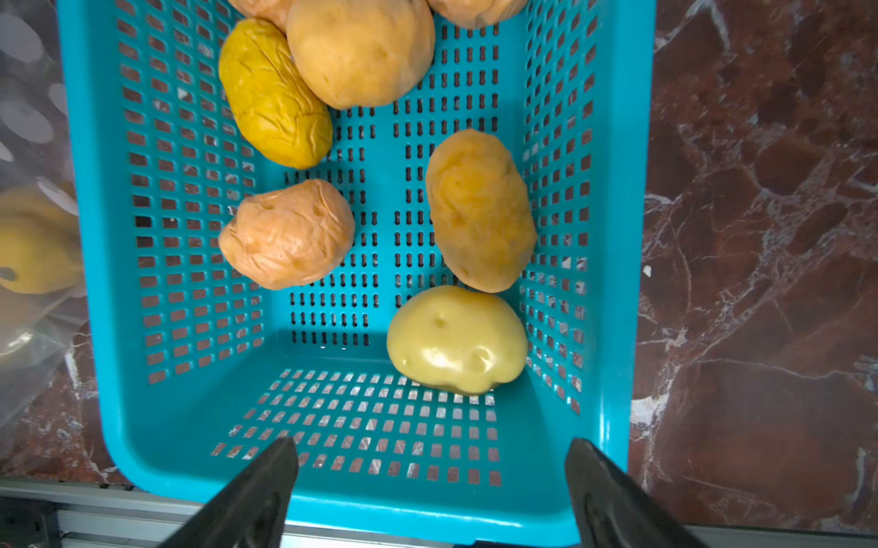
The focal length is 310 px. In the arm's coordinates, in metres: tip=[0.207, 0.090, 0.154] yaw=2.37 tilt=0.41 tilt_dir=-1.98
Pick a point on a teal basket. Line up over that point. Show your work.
Teal basket: at (428, 515)
Going straight down, the gripper lands at: (454, 353)
Error right in the image ≈ -0.008 m
Error up in the image ≈ -0.059 m
Image right, in the arm's axes = (cos(yaw), sin(yaw)) = (cos(2.37), sin(2.37)) = (-0.717, 0.697)
Image up, in the arm's axes = (-sin(yaw), cos(yaw)) = (-0.697, -0.717)
Move = error right × image right + error up × image up = -0.008 × (-0.717, 0.697) + (-0.059) × (-0.697, -0.717) = (0.047, 0.037) m
Goal = tip + move = (0.207, 0.090) + (0.047, 0.037) = (0.254, 0.127) m
Length of the move = √(0.047² + 0.037²) = 0.060 m
Lined up before moving (within 0.02 m)? 0.060 ≥ 0.02, so no
